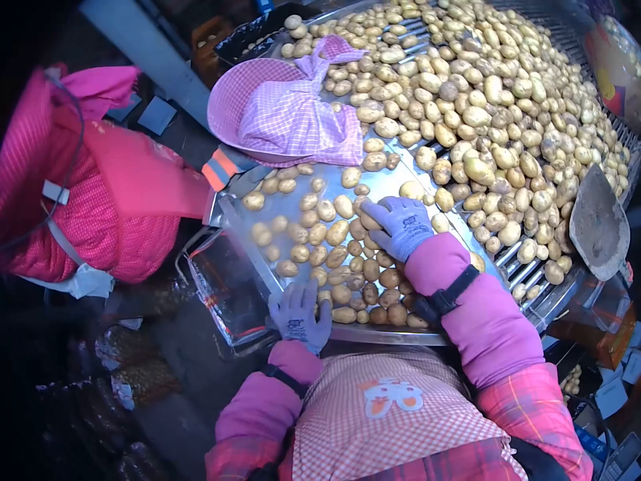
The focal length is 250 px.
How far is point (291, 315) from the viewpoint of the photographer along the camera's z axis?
429 mm

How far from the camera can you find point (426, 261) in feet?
1.014

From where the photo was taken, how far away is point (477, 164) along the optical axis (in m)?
0.366

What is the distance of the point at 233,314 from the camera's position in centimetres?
62.6

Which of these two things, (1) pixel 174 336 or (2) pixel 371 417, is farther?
(1) pixel 174 336

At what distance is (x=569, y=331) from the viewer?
70.9 centimetres

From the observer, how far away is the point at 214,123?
1.315ft

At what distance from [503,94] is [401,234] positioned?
1.397 feet

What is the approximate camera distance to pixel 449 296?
29.9cm

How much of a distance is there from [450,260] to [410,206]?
5.03 inches

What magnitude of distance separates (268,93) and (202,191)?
312 mm

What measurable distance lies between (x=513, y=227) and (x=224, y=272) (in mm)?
860

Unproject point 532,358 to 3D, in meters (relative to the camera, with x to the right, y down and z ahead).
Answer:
(0.249, 0.142, 0.187)

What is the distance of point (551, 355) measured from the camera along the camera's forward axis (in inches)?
21.74

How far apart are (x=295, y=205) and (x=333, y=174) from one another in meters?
0.108

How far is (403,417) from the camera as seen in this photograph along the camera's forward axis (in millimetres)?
174

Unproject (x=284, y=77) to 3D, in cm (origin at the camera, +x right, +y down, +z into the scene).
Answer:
(-10.2, -38.6, 49.1)

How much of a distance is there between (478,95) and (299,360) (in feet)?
1.978

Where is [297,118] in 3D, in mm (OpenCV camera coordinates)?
(-55, -251, 466)
